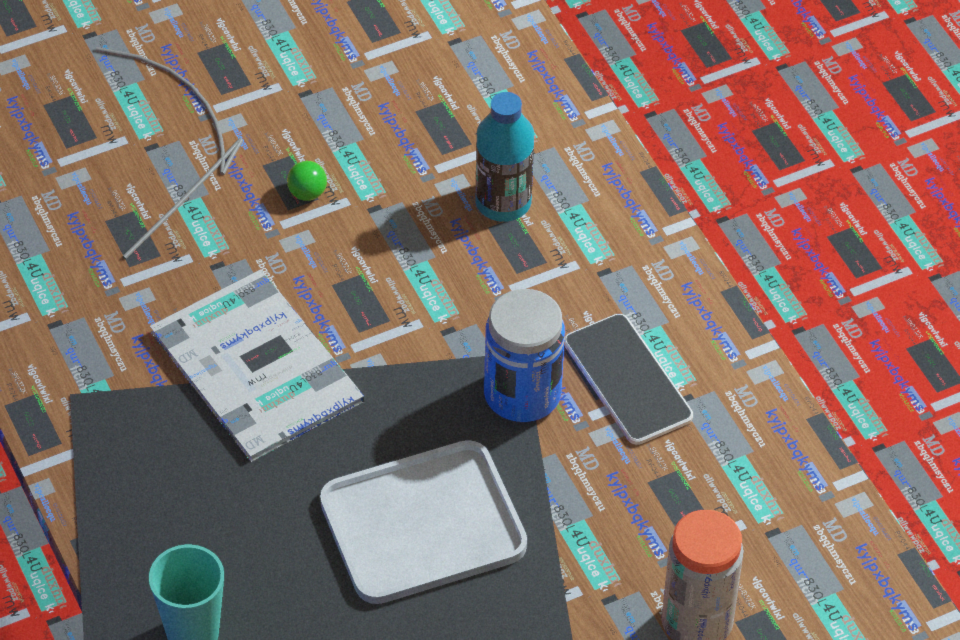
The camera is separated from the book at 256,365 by 299 centimetres.
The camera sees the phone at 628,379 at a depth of 299 centimetres.
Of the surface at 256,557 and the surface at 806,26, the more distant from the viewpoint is the surface at 806,26.
